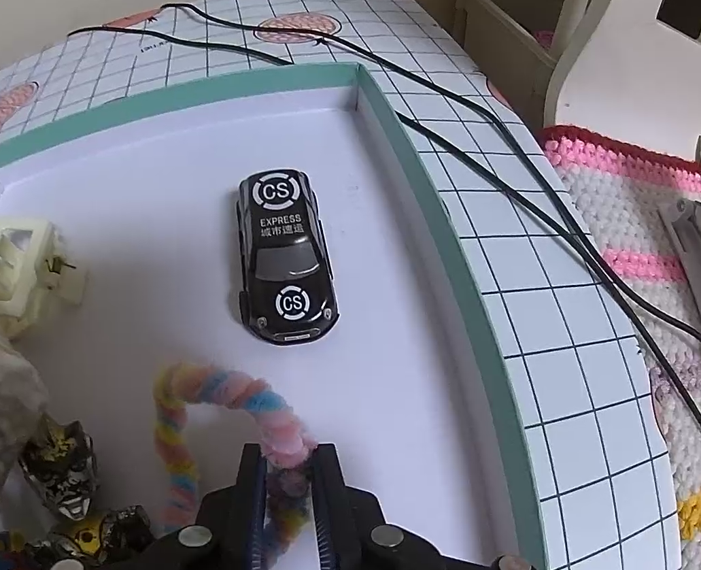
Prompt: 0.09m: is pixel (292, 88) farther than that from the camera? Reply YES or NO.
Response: YES.

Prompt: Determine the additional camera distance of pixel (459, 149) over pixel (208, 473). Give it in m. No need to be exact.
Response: 0.10m.

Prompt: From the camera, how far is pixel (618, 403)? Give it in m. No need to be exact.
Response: 0.16m.

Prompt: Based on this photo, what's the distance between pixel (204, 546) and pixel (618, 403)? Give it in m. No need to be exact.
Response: 0.17m.

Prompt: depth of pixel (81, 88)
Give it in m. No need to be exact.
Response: 0.25m.

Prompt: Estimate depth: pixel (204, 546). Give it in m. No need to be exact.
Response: 0.07m.

